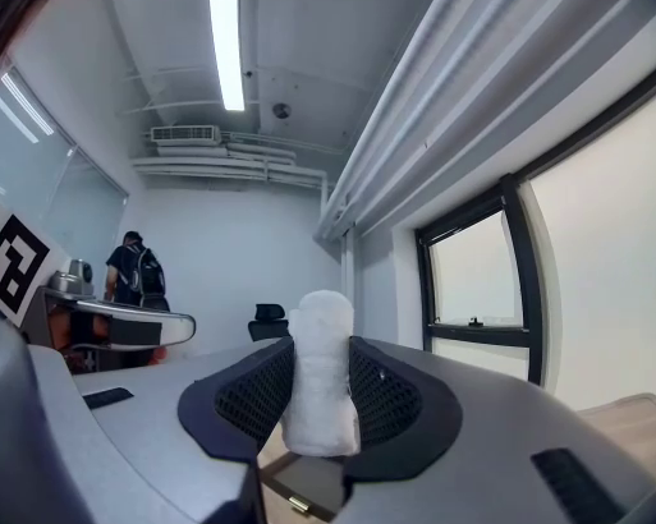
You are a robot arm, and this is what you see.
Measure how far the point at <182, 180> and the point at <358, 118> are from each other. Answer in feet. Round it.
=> about 9 feet
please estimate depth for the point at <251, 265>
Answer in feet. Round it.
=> about 8 feet
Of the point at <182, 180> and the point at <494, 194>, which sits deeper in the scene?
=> the point at <182, 180>
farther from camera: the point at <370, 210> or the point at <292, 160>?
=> the point at <292, 160>
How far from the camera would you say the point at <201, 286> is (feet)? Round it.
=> about 7 feet
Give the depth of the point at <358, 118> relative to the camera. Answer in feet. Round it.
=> about 7 feet
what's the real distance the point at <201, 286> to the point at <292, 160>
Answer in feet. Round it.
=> about 7 feet
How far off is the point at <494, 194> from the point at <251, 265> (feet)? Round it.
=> about 8 feet
